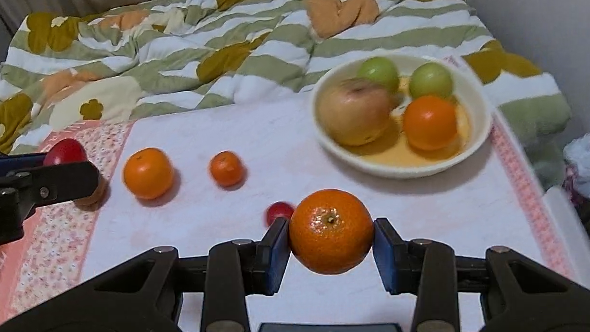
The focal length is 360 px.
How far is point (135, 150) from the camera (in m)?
0.410
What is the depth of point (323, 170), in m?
0.364
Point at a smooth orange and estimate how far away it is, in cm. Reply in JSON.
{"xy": [330, 226], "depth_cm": 12.5}
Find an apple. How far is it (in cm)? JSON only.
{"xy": [354, 110], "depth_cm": 33.3}
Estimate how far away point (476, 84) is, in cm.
38.8
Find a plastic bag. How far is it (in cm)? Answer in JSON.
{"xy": [589, 156], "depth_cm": 64.5}
